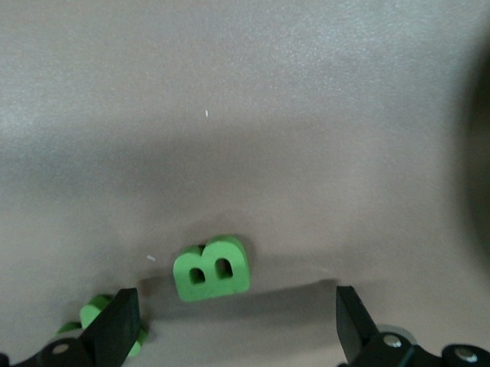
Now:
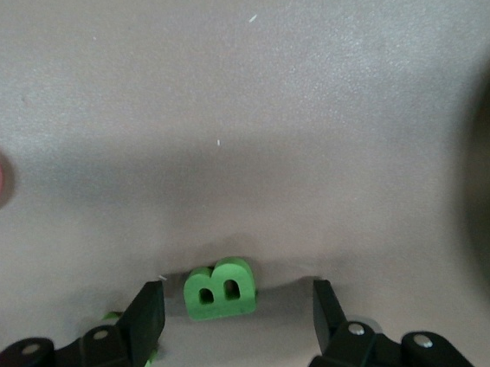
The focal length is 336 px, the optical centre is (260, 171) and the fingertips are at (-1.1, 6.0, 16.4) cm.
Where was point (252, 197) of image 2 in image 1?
[245, 180]
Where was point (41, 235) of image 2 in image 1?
[20, 216]
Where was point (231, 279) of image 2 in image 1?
[223, 258]
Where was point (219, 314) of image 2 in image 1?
[211, 294]
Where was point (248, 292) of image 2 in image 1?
[240, 271]
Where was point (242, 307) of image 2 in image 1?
[235, 286]
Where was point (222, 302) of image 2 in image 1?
[213, 281]
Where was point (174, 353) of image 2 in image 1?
[165, 335]
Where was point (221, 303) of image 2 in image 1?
[212, 282]
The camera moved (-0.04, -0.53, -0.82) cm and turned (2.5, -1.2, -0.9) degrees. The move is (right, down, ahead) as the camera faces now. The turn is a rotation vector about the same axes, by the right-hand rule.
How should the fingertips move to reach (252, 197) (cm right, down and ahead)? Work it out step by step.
Same point in image 1: (245, 180)
Lens distortion: small
With the camera's turn undone = (245, 180) rotated by (-2.5, 1.2, 0.9) degrees = (252, 195)
Disparity in y = 195 - 197 = -2 px, too small to triangulate
Depth by eye ~ 14.8 cm
Right of the camera = (x - centre x) * depth / focal length = (252 - 260) * 14.8 / 336 = -0.4 cm
Down from the camera = (y - centre y) * depth / focal length = (197 - 171) * 14.8 / 336 = 1.1 cm
Offset = (right, down, depth) - fingertips = (-0.4, 1.1, 14.8) - (-1.1, 6.0, 16.4) = (0.7, -4.9, -1.6) cm
Would closing now pinch that exact spot? no
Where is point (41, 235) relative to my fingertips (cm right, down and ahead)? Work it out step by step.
Same point in image 1: (20, 216)
Lens distortion: small
With the camera's turn undone = (20, 216) rotated by (-2.5, 1.2, 0.9) degrees = (28, 227)
Disparity in x = 28 - 41 = -13 px
Pixels from centre = 28 - 260 = -232 px
Depth = (focal length * move right - pixels from centre * move ahead) / disparity = (336 * (-0.04) - (-232) * (-0.82)) / (-13) = (-13.44 - 190.24) / (-13) = -203.68 / (-13) = 15.7 cm
Right of the camera = (x - centre x) * depth / focal length = (41 - 260) * 15.7 / 336 = -10.2 cm
Down from the camera = (y - centre y) * depth / focal length = (235 - 171) * 15.7 / 336 = 3.0 cm
Offset = (right, down, depth) - fingertips = (-10.2, 3.0, 15.7) - (-1.1, 6.0, 16.4) = (-9.1, -3.0, -0.7) cm
Would closing now pinch that exact spot? no
